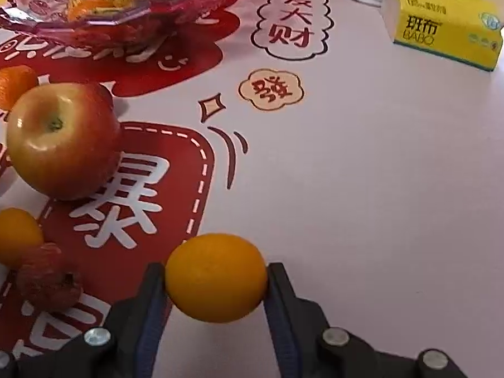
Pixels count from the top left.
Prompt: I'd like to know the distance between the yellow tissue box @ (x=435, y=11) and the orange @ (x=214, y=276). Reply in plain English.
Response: That's roughly 342 millimetres.

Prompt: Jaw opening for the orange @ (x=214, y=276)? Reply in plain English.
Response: Looks like 33 millimetres.

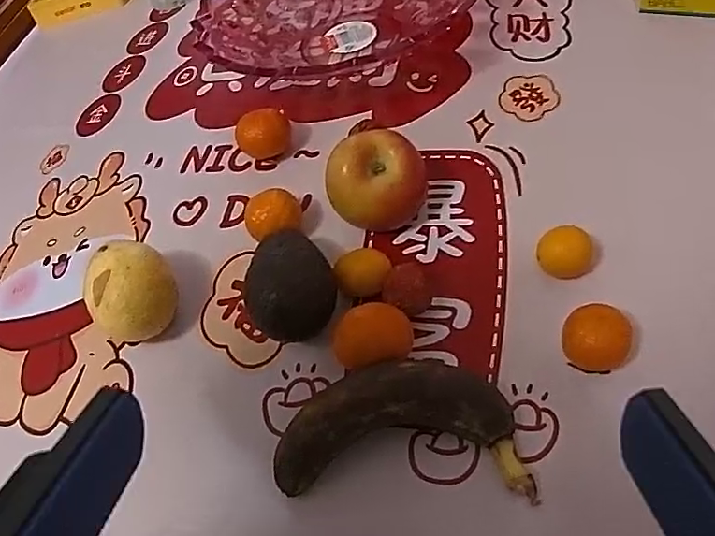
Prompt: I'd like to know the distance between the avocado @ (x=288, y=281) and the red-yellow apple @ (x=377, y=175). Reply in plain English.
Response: That's roughly 89 millimetres.

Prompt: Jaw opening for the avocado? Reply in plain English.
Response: Looks like 57 millimetres.

